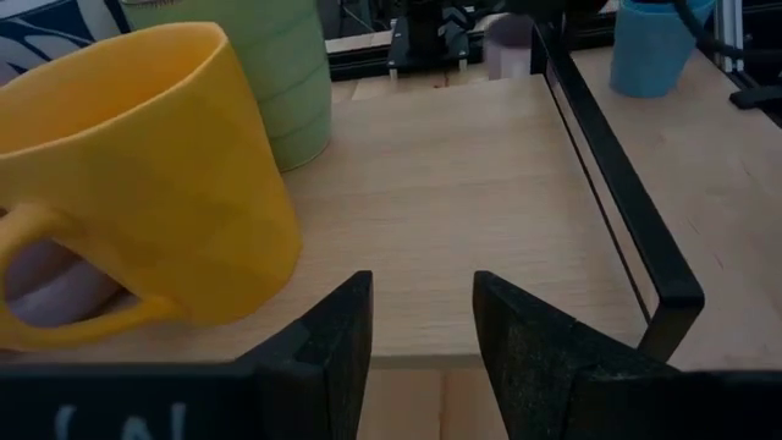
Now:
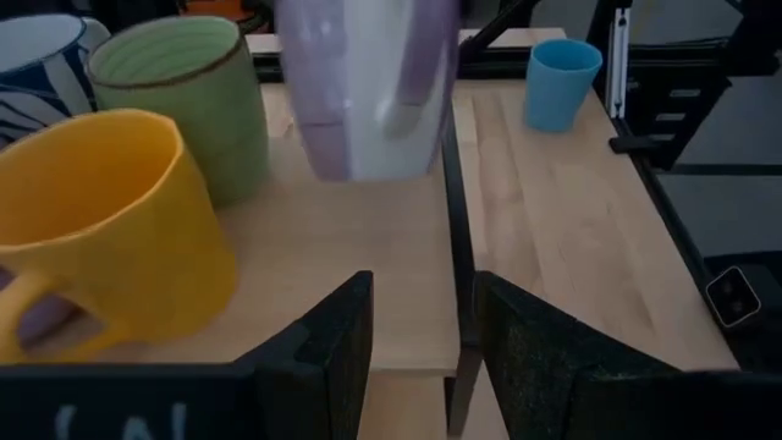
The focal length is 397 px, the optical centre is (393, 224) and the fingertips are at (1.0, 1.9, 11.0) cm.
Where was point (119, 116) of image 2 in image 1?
[155, 30]
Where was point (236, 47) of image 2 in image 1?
out of view
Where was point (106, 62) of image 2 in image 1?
out of view
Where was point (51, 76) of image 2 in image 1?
[86, 16]
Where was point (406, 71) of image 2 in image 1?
out of view
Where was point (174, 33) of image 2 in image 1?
out of view
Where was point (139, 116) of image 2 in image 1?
[181, 27]
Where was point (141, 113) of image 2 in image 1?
[183, 24]
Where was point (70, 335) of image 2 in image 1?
[107, 313]
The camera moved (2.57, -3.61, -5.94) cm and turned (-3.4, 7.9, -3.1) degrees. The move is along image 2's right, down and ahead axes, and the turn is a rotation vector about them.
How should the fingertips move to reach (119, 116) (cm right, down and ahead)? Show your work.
Same point in image 1: (155, 30)
Lens distortion: small
With the camera's turn undone = (155, 30) rotated by (3.4, -7.9, 3.1) degrees = (77, -38)
Parallax in y = -38 - 116 = -154 px
Pixels from centre = -38 - 224 = -262 px
Depth = (focal length * move down - pixels from centre * move ahead) / parallax = (397 * (-3.61) - (-262) * (-5.94)) / (-154) = (-1433.17 - 1556.28) / (-154) = -2989.45 / (-154) = 19.4 cm
Right of the camera: about -13.6 cm
Down from the camera: about -5.3 cm
From the fingertips = (right, down, depth) - fingertips = (-13.6, -5.3, 19.4) - (1.0, 1.9, 11.0) = (-14.6, -7.2, 8.4) cm
Between the fingers? no
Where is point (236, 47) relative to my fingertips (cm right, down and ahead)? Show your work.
Same point in image 1: out of view, so can't triangulate
Depth: about 22.4 cm
Right of the camera: about -9.0 cm
Down from the camera: about -10.1 cm
From the fingertips = (right, down, depth) - fingertips = (-9.0, -10.1, 22.4) - (1.0, 1.9, 11.0) = (-10.0, -12.0, 11.4) cm
Between the fingers? no
